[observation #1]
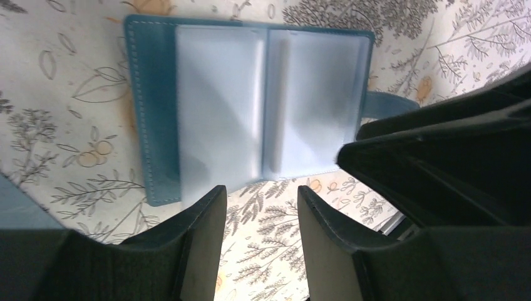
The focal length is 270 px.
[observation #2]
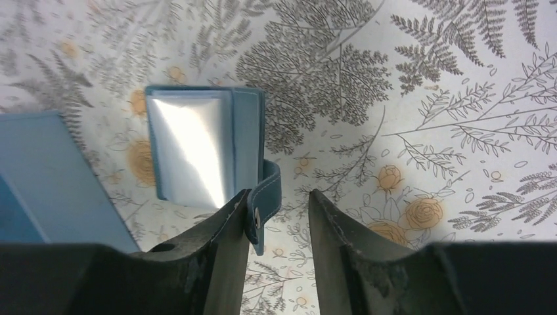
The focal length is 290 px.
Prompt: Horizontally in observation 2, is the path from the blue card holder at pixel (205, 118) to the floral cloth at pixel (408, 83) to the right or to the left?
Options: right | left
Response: right

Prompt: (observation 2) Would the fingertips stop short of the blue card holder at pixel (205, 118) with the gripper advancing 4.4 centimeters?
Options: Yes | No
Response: Yes

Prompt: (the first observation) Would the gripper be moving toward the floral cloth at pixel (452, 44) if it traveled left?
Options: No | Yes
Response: No

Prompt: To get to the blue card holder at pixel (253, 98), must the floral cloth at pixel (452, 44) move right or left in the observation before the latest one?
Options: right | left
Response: left

